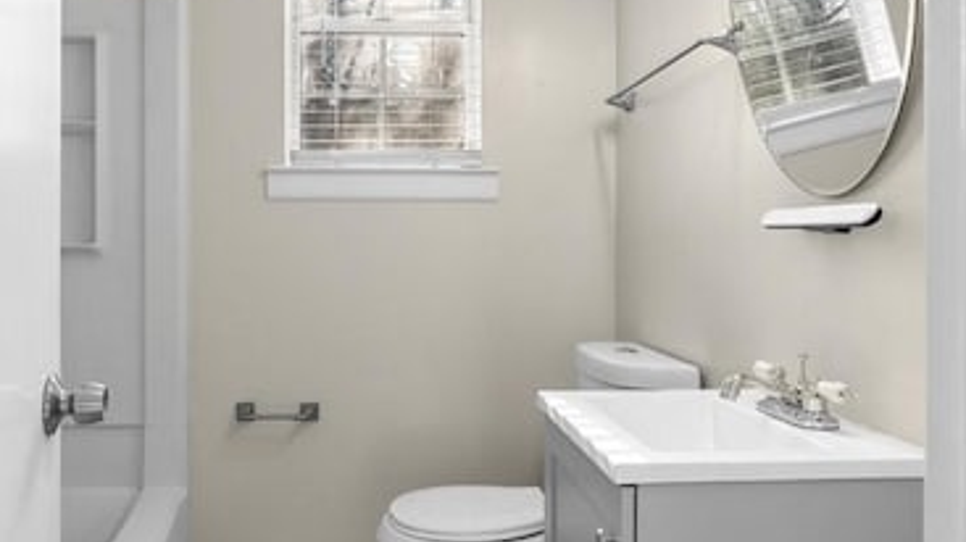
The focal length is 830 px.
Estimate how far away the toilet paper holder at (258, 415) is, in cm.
249.2
